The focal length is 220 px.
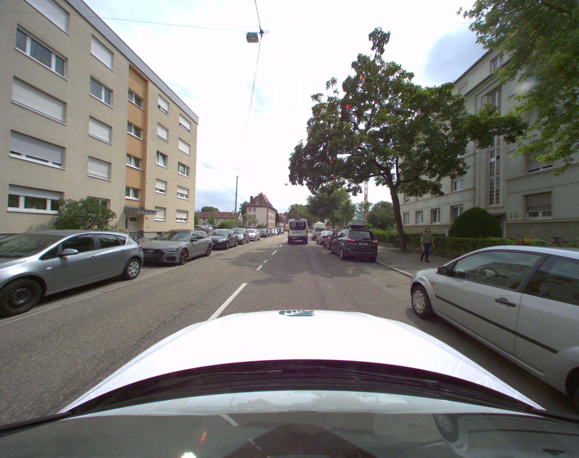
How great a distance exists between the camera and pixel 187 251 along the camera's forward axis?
9742mm

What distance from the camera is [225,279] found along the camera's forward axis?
659 centimetres

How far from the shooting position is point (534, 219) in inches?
550

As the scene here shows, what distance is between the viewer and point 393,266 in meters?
9.62

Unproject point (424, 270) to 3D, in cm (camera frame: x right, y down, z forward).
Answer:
(242, 78, 398)

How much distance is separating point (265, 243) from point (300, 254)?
1063 cm

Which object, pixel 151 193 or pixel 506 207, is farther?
pixel 151 193

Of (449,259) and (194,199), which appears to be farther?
(194,199)

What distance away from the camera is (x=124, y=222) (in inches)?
705

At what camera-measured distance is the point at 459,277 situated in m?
3.12

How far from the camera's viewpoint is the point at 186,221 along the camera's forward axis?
27.3 metres

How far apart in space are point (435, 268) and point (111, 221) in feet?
60.7

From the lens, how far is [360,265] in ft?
31.9

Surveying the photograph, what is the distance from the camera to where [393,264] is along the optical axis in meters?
10.0

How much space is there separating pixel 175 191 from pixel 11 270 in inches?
905

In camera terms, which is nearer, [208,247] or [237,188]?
[208,247]

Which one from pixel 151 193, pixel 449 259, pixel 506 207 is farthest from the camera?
pixel 151 193

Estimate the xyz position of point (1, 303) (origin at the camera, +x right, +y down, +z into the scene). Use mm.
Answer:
(-5006, 1282, 3718)

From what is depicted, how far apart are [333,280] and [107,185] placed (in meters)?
18.8

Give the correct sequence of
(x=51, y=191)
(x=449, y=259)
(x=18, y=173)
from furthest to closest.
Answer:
1. (x=51, y=191)
2. (x=18, y=173)
3. (x=449, y=259)

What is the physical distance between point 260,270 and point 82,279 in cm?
474

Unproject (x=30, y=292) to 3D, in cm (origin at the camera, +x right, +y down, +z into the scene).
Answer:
(-495, 120, 409)

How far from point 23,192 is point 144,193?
8551 millimetres
